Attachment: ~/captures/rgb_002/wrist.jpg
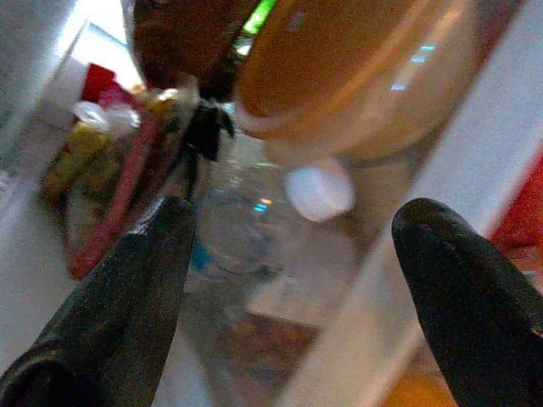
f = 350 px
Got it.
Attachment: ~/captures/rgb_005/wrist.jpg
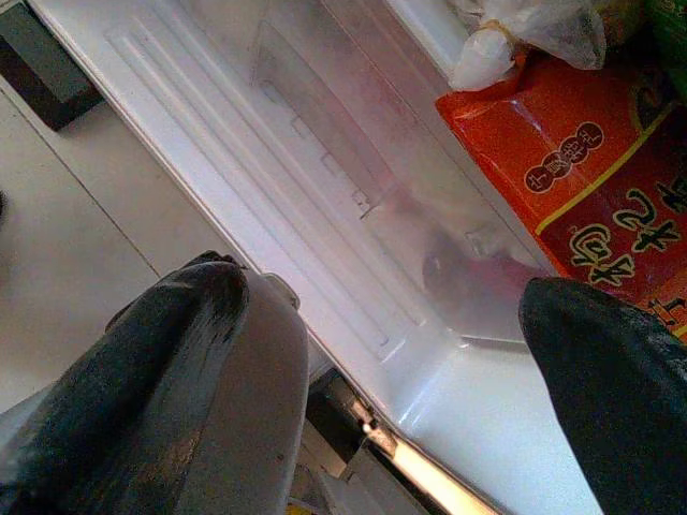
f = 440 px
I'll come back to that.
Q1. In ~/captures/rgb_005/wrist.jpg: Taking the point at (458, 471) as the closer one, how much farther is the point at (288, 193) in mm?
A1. 104 millimeters

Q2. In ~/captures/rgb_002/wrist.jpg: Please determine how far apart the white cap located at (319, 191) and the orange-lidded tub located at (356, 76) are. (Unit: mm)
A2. 55 millimeters

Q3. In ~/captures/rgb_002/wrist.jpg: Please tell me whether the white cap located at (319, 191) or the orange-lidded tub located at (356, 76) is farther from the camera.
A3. the white cap

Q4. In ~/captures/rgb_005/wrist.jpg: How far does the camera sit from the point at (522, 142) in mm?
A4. 217 millimeters

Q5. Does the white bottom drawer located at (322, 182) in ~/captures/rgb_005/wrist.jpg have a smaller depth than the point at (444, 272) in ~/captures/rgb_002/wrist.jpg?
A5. no

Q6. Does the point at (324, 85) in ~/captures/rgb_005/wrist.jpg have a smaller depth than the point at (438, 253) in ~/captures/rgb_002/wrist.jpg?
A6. no

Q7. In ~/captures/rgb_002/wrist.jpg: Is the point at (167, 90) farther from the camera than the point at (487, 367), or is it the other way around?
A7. the point at (167, 90)

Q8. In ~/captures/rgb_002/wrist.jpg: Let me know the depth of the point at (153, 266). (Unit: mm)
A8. 69 millimeters

